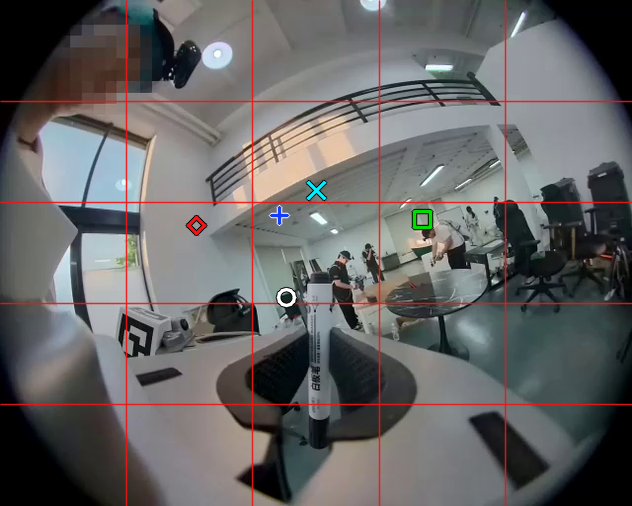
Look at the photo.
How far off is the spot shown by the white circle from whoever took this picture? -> 3.74 m
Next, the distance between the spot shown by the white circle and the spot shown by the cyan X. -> 2.69 m
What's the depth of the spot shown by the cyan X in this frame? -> 2.79 m
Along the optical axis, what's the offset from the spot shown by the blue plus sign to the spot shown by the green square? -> 2.05 m
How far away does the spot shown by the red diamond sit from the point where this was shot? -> 2.27 m
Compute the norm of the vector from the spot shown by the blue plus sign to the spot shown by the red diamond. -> 1.91 m
